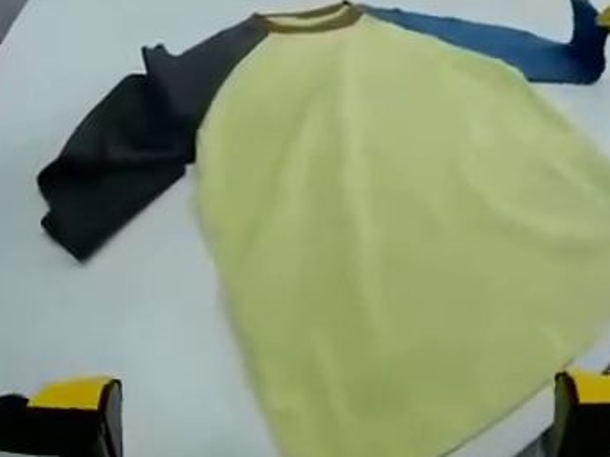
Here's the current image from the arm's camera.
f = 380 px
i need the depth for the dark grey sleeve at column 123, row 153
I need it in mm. The camera is 253 mm from the dark grey sleeve at column 123, row 153.
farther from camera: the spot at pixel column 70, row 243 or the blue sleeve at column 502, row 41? The blue sleeve at column 502, row 41, by depth.
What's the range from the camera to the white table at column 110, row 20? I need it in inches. Somewhere near 16.1 in.
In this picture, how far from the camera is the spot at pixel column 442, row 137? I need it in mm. Looks like 278 mm.
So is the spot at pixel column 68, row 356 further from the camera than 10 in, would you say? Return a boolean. False
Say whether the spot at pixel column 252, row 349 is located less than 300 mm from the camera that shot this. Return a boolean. True
